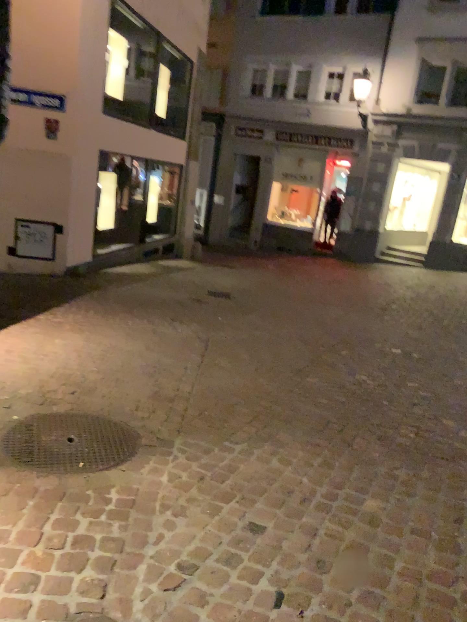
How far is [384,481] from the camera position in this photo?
2486 millimetres

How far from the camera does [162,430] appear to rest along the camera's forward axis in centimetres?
298

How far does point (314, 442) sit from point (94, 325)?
2.78 m

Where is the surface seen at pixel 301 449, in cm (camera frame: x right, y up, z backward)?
(38, -79, -280)

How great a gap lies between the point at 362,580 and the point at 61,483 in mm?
1321

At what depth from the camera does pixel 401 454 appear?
278cm

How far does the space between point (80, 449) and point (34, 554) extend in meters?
0.81

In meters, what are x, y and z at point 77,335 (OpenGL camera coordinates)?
(-1.37, -0.28, -4.56)

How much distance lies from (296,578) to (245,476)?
0.71 metres

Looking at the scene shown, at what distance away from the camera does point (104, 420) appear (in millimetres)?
3008

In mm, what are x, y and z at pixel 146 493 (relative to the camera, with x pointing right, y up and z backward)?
(-386, -842, -2293)

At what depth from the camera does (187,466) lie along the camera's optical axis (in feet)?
8.41

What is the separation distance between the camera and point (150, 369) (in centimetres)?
396

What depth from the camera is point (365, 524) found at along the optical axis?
6.97 ft

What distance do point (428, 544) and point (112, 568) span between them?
1.21 metres

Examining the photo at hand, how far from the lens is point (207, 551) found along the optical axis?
76.1 inches

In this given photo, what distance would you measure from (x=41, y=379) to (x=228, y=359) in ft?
5.13

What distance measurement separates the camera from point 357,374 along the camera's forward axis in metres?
4.15
